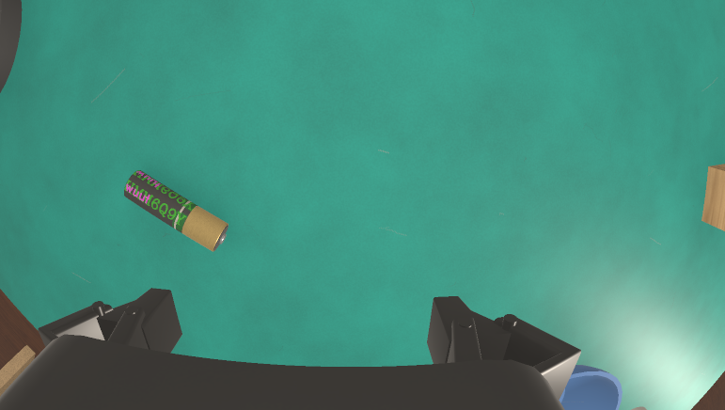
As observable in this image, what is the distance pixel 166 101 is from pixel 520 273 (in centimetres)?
18.8

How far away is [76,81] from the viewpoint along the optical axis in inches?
5.06

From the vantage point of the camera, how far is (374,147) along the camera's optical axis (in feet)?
0.479

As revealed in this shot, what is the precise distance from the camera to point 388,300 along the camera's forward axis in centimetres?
16.6

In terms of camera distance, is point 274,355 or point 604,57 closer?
point 604,57

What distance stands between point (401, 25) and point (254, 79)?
65mm

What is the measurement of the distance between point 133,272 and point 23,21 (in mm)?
163

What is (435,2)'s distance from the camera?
0.130 metres

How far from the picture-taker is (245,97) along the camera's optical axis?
13.8 cm

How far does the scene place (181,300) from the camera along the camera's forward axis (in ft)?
0.534

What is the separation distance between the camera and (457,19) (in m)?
0.132

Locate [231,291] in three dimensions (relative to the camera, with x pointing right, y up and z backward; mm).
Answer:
(-64, -42, -162)

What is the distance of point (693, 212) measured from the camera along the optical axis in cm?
16.4

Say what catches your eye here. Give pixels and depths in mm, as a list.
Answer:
- battery (176, 211): 136 mm

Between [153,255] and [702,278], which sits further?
[702,278]

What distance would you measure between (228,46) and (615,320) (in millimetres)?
267

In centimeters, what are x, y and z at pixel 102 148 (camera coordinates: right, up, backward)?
(-12.7, 2.8, -13.9)
